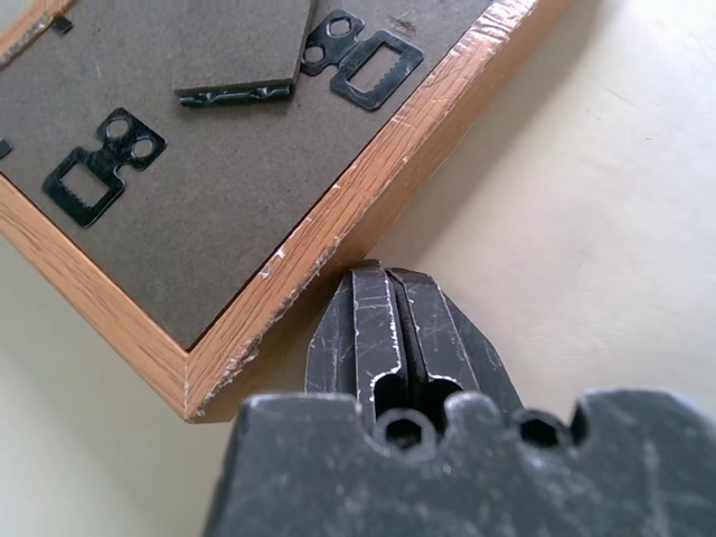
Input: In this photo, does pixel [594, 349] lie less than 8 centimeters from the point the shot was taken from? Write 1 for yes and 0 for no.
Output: 0
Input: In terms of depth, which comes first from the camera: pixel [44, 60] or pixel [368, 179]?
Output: pixel [368, 179]
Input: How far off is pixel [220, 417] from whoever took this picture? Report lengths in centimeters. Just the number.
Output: 9.3
